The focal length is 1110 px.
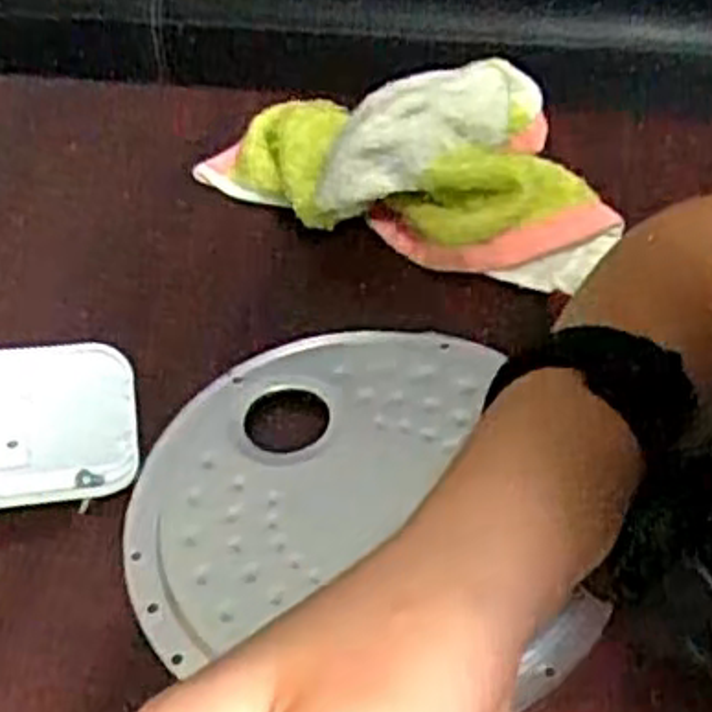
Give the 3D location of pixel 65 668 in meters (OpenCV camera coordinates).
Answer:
(-0.102, 0.110, 0.399)

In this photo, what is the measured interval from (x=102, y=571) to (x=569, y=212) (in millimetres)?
255

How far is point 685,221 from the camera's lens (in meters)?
0.399

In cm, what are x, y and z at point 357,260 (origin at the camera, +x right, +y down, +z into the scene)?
(0.1, -4.9, 56.2)

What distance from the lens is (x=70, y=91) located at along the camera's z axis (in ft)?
2.155

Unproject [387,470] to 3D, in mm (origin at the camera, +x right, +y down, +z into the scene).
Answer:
(12, 44, 432)

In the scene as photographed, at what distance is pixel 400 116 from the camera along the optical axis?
1.615ft

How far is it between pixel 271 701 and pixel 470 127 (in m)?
0.361

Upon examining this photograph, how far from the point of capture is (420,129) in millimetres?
494

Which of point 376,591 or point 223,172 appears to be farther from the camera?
point 223,172

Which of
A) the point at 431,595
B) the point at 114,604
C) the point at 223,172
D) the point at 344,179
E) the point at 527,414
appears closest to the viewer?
the point at 431,595

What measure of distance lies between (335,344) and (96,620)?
15.1 centimetres

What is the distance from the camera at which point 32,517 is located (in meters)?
0.425

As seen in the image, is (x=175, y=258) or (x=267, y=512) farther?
(x=175, y=258)

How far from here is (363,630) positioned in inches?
8.50

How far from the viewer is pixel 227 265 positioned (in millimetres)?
606

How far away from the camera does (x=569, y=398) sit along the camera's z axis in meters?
0.298

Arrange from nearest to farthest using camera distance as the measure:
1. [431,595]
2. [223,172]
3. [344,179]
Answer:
[431,595]
[344,179]
[223,172]

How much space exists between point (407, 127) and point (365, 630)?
31.6 cm

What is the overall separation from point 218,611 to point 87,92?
0.378 meters

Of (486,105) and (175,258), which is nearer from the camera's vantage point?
(486,105)

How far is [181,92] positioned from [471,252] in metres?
0.227

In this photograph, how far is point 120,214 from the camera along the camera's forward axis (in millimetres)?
600
